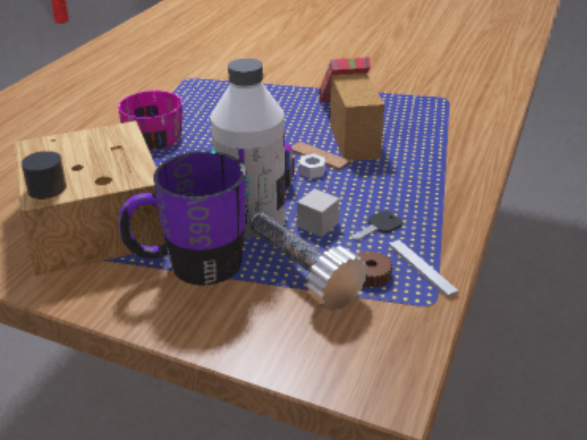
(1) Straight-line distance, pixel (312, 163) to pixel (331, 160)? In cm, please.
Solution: 2.3 centimetres
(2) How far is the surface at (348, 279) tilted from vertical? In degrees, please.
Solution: 0 degrees
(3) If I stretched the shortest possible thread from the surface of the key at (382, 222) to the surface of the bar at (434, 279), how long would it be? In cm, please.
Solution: 1.8 centimetres
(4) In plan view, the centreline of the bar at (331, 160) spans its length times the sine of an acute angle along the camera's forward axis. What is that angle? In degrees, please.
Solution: 40 degrees
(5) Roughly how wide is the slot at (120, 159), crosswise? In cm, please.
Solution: 1.1 centimetres
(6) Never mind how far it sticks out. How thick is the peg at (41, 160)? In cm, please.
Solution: 3.3 centimetres
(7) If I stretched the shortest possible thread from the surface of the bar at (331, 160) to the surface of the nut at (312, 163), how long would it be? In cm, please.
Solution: 0.7 centimetres
